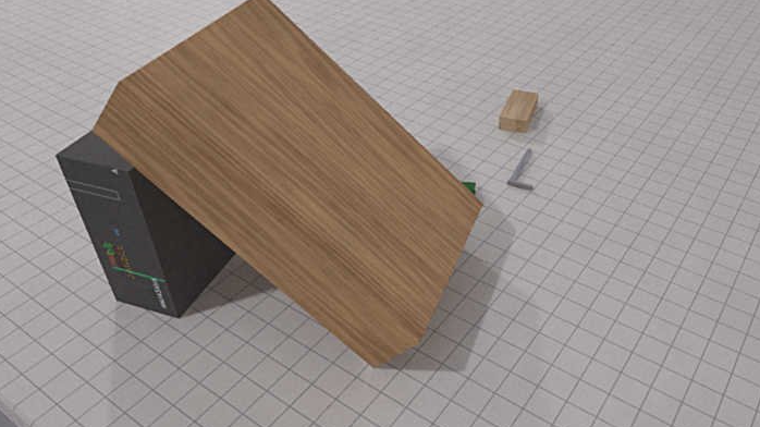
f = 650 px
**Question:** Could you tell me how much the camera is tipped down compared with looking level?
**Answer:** 39°.

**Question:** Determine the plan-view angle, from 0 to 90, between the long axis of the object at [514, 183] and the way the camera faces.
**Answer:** 30°.

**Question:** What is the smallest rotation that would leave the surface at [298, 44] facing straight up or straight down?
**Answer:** 41°.

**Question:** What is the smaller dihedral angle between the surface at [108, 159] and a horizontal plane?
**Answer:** 0°.

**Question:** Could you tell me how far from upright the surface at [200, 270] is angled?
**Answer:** 0°.

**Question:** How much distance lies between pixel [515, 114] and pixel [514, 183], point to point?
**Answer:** 0.09 metres.

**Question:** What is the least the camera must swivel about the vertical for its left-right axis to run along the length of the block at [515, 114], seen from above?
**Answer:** 68°.

